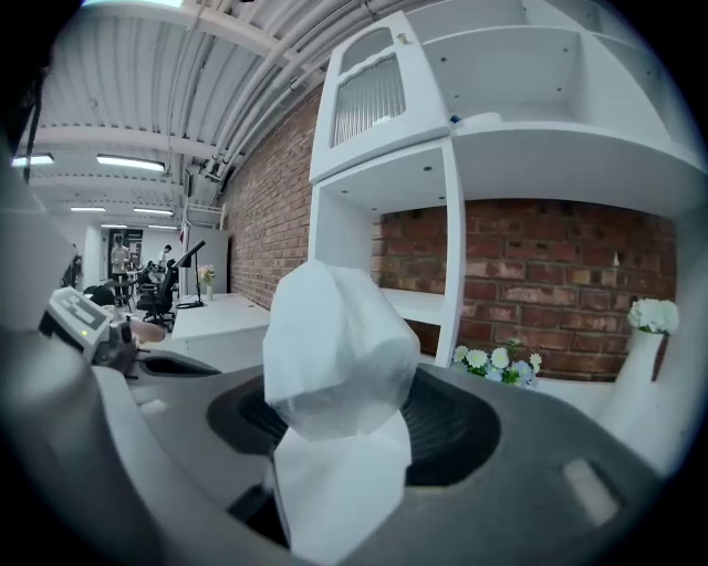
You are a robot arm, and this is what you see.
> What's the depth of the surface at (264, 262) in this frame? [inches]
46.6 inches
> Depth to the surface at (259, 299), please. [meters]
1.274 meters
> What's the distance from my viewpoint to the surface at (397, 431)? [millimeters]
243 millimeters
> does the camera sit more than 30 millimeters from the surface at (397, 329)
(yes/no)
Yes
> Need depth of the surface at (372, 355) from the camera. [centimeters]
6.1 centimeters
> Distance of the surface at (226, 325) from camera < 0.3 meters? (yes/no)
No
